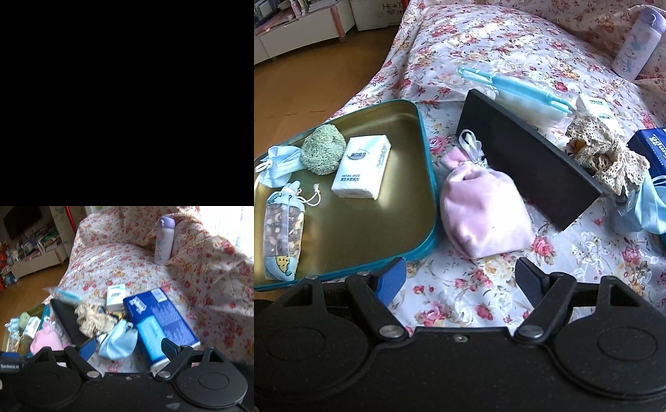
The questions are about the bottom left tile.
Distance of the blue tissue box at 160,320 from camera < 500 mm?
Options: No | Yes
Yes
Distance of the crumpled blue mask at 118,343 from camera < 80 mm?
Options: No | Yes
No
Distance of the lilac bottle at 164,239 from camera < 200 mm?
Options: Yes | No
No
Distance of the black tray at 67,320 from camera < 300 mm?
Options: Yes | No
Yes
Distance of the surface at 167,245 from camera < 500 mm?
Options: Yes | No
Yes
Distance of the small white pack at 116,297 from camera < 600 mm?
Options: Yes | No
Yes
